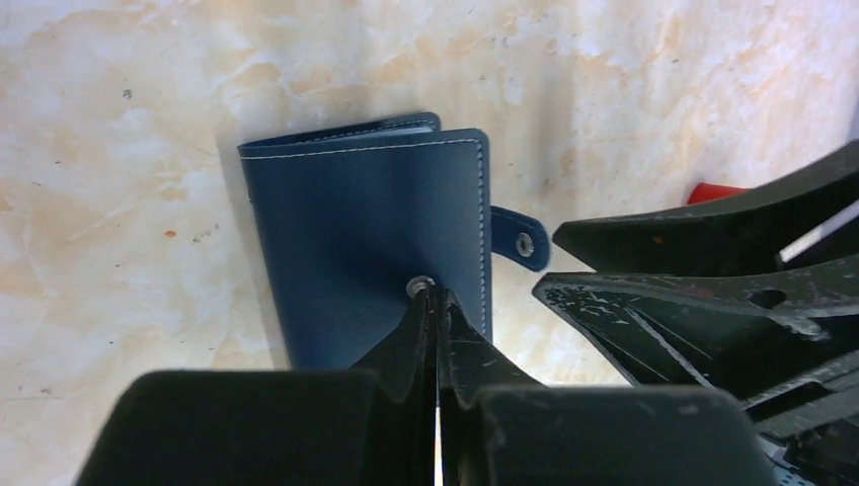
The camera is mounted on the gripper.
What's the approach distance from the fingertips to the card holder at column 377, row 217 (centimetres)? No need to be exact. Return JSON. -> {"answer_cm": 2}
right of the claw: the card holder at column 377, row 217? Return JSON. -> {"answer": false}
